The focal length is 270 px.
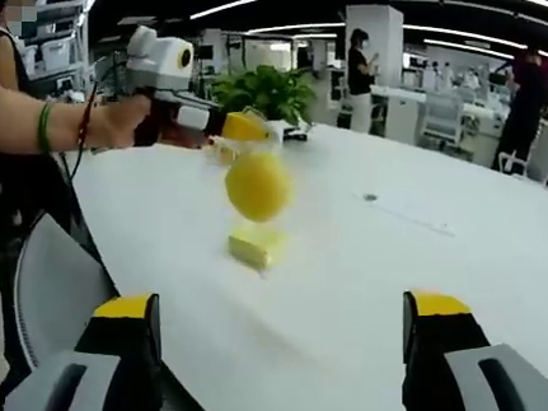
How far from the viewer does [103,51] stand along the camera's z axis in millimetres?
4343

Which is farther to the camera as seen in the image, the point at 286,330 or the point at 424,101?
the point at 424,101

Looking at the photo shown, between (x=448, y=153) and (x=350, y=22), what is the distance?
3.526 meters

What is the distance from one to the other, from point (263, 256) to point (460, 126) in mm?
3061

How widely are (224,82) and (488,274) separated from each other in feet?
3.118

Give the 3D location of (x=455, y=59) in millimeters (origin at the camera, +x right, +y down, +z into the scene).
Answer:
(3982, -3086, 4205)

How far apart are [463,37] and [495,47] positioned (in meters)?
0.825

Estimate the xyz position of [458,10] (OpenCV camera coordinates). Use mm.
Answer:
(3829, -3905, 3432)

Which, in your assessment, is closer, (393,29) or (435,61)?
(393,29)

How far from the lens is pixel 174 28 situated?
4656 millimetres

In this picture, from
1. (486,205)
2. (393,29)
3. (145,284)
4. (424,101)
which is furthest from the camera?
(393,29)

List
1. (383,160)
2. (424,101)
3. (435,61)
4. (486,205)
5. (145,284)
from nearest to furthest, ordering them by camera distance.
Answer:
(145,284), (486,205), (383,160), (424,101), (435,61)

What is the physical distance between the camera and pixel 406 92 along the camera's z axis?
9.687ft

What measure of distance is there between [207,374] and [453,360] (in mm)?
318

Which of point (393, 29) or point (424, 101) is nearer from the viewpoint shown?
point (424, 101)

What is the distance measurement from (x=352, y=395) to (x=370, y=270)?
23.7 centimetres

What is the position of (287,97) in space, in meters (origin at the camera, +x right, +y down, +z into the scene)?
(0.046, -0.360, 0.845)

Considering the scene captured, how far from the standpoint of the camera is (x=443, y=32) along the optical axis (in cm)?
409.5

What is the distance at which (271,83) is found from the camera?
80.9 centimetres

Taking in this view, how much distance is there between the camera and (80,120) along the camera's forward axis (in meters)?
0.249

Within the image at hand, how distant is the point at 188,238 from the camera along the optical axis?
538mm

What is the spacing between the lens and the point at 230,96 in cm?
83.9

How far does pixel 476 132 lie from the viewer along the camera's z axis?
2.357 metres
